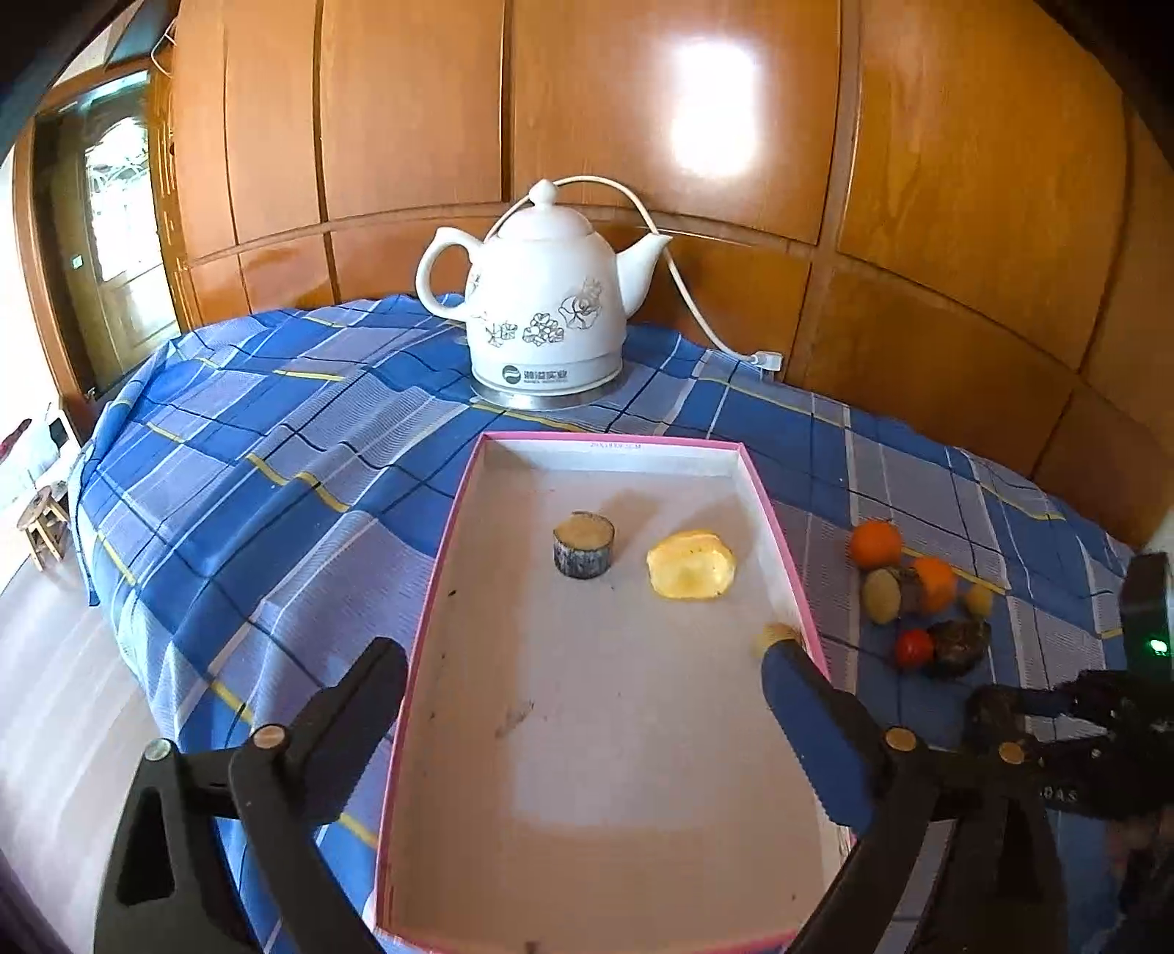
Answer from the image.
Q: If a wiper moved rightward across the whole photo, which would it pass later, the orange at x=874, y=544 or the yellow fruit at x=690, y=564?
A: the orange
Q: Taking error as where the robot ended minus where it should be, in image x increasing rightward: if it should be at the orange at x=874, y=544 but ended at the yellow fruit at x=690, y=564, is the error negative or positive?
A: negative
